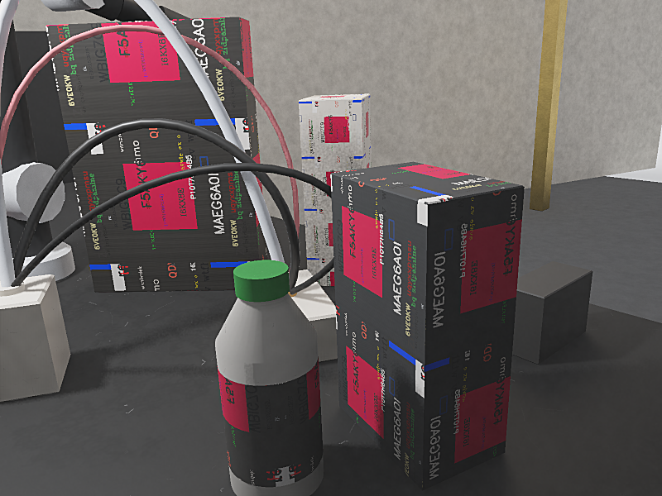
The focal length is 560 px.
Input: Find the distance between the bottle near (270, 387) and the camera. A rough figure will do.
Output: 30 cm
Input: Does the box near (176, 215) or the spot at pixel (281, 405) sit farther from the camera?
Output: the box near (176, 215)
Input: How long would a straight line from the bottle near (270, 387) to the box near (176, 215) be? A rough figure will do.
Output: 36 cm
Input: For the spot at pixel (468, 321) and the spot at pixel (94, 156), which is farther from the camera?
Output: the spot at pixel (94, 156)
Input: Depth reading at the spot at pixel (522, 307)? A rough figure will do.
Output: 46 cm
Input: Distance between the spot at pixel (414, 412) and the spot at pixel (7, 260) please
A rough figure will do.
Output: 33 cm
Input: For the spot at pixel (7, 260) and the spot at pixel (414, 412), how much farther from the camera is the first? A rough figure will do.
Output: 11 cm
Input: Find the distance between the spot at pixel (1, 379) and the camera. A rough figure will do.
Output: 43 cm
